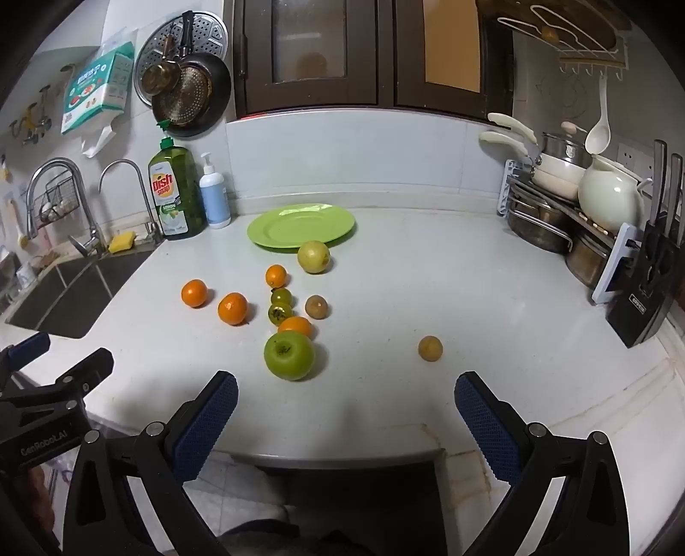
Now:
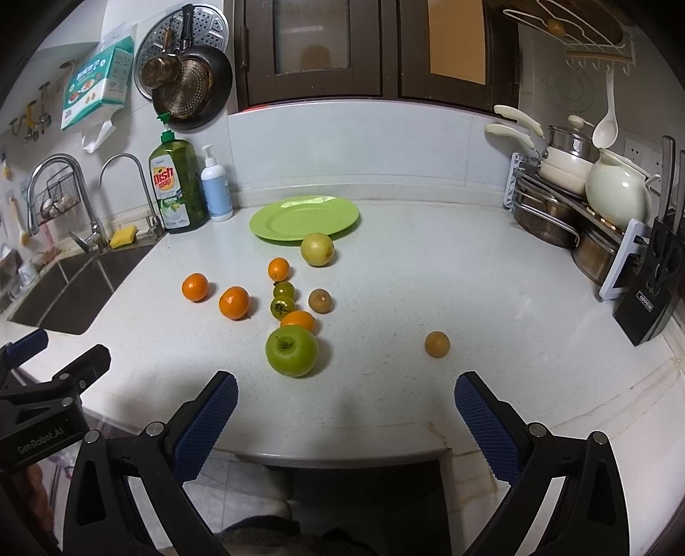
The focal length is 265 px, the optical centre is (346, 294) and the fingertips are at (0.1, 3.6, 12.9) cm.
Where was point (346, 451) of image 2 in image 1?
[343, 452]
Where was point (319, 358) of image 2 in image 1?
[316, 362]
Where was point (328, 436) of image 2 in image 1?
[325, 437]
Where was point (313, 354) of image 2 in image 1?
[310, 358]
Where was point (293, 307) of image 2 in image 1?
[290, 313]
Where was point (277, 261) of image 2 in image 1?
[274, 268]
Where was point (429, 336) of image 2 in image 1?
[422, 341]
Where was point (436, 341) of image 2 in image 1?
[429, 346]
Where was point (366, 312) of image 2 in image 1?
[361, 318]
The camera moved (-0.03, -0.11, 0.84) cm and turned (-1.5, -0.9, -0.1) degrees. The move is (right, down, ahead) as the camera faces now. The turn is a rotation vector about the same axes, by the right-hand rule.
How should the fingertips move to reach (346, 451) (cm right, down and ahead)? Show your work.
Same point in image 1: (343, 452)
Lens distortion: too large to triangulate
Depth by eye ≈ 19.1 cm
Right of the camera ≈ 0.1 cm
Down from the camera ≈ 13.0 cm
Offset = (right, down, depth) - fingertips = (0.1, 13.0, 19.1) - (0.1, 3.6, 12.9) = (0.0, 9.4, 6.2) cm
Between the fingers? no
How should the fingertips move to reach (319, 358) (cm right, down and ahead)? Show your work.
Same point in image 1: (316, 362)
Lens distortion: small
With the camera's turn undone = (316, 362) rotated by (1.5, 0.9, 0.1) degrees = (320, 354)
Shift in y = 354 - 358 = -4 px, too small to triangulate
Depth by eye ≈ 26.8 cm
Right of the camera ≈ -2.8 cm
Down from the camera ≈ 6.7 cm
Offset = (right, down, depth) - fingertips = (-2.8, 6.7, 26.8) - (0.1, 3.6, 12.9) = (-2.9, 3.1, 13.9) cm
Between the fingers? no
